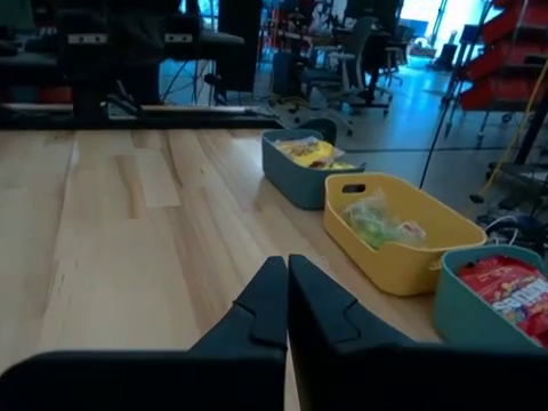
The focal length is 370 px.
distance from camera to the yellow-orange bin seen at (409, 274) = 0.326 m
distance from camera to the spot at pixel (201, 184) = 0.504 m
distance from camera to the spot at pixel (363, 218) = 0.366 m
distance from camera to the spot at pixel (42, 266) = 0.311 m
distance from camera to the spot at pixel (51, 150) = 0.541 m
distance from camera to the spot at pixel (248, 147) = 0.667 m
